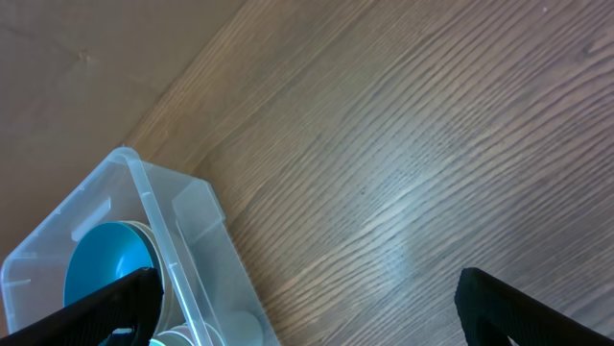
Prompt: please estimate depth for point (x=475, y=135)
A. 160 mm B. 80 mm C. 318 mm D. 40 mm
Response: C.

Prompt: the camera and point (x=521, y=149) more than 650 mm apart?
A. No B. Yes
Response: A.

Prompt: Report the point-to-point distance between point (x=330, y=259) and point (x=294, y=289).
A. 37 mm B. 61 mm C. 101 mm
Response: B.

